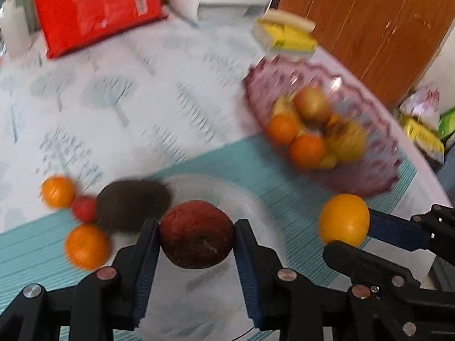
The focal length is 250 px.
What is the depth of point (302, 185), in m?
0.328
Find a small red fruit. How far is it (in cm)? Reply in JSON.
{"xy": [83, 209], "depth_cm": 23.6}
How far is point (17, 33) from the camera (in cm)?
39.3
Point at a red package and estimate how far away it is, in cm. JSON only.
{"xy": [97, 3], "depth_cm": 39.9}
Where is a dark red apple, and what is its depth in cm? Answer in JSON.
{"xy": [196, 233], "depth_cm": 10.8}
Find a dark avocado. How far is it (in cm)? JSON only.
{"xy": [132, 205], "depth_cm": 22.8}
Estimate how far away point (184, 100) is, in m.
0.390
